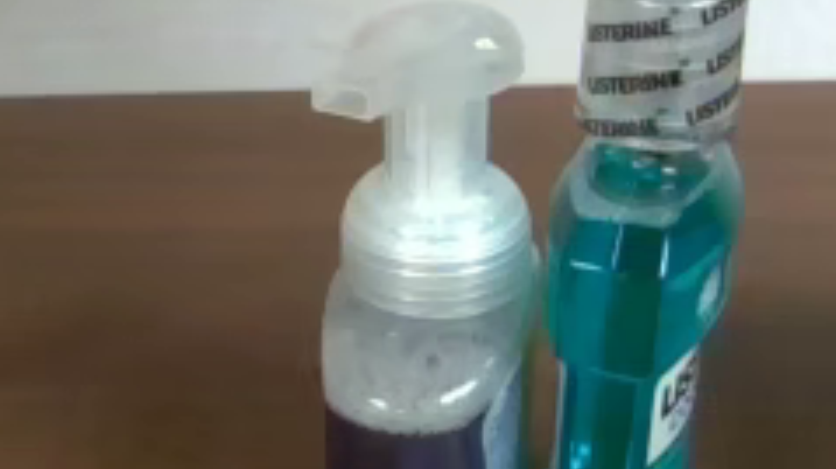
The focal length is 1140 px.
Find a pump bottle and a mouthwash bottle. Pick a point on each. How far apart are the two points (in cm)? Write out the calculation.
Pump bottle: at (424, 442), depth ≈ 24.2 cm
Mouthwash bottle: at (638, 372), depth ≈ 24.1 cm
Gap in the image plane ≈ 4.8 cm
Depth gap = 24.2 − 24.1 = 0.1 cm
Total distance = √(gap in the image plane² + depth gap²) = √(4.8² + 0.1²) = 4.8 cm
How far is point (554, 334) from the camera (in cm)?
24.7
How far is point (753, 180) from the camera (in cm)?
51.1
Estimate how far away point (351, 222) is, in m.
0.252
